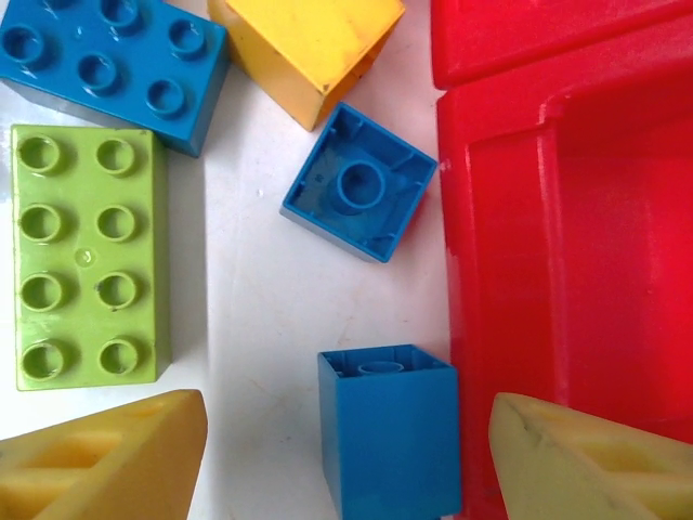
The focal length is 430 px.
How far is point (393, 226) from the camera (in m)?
0.120
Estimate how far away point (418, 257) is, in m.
0.140
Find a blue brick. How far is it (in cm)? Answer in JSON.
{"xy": [388, 398], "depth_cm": 10.8}
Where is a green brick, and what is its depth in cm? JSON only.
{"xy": [90, 211], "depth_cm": 10.3}
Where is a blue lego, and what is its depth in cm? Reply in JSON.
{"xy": [143, 64], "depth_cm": 10.5}
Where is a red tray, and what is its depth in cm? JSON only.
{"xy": [552, 289], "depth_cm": 10.0}
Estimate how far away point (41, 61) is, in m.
0.099
